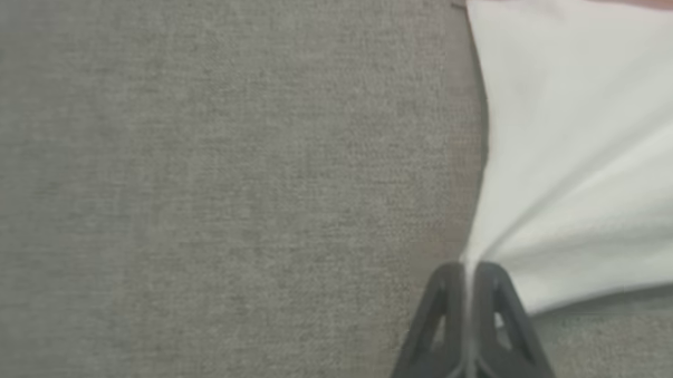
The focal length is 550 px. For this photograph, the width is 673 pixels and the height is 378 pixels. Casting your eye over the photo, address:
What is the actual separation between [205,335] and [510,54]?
10.4 centimetres

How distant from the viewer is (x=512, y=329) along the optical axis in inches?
3.24

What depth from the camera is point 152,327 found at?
0.408 feet

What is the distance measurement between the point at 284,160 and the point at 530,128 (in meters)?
0.06

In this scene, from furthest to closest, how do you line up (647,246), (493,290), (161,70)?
(161,70) → (647,246) → (493,290)

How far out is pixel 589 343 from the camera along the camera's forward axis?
0.364ft

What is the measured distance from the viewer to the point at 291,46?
0.16 meters

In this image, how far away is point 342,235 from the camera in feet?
0.43

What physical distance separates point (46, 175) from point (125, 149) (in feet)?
0.06

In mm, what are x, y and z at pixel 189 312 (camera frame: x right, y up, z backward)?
(-30, -27, -125)

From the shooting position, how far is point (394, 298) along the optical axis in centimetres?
12.1

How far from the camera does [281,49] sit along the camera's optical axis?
0.16 meters

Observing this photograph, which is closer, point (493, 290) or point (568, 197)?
point (493, 290)

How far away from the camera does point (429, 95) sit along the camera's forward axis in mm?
149

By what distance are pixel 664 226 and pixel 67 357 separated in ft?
0.43

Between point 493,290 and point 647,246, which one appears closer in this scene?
point 493,290

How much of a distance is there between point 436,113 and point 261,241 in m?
0.06

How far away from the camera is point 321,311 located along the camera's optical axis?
12.2cm

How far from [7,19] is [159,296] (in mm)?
96

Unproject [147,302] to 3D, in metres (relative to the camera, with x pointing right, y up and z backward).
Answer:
(-0.039, -0.025, -0.127)

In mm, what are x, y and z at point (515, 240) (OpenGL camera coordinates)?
(39, -11, -115)

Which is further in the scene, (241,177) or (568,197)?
(241,177)

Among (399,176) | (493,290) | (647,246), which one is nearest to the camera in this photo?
(493,290)
